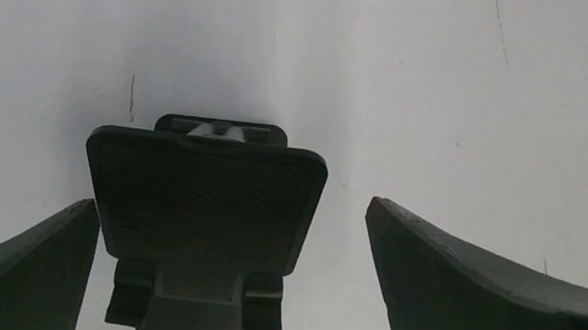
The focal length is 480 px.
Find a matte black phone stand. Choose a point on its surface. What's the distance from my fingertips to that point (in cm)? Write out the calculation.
Where the fingertips would meet: at (231, 198), depth ≈ 14.9 cm
Matte black phone stand: at (207, 202), depth ≈ 14.6 cm
Forward = object depth - fingertip depth = 14.6 - 14.9 = -0.3 cm
Right of the fingertips ≈ -0.7 cm
Down from the fingertips ≈ 0.1 cm
Straight-line distance = √(forward² + right² + down²) = √((-0.3)² + (-0.7)² + 0.1²) = 0.8 cm
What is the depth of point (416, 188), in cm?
26.4
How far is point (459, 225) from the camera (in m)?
0.263
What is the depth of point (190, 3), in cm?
26.8
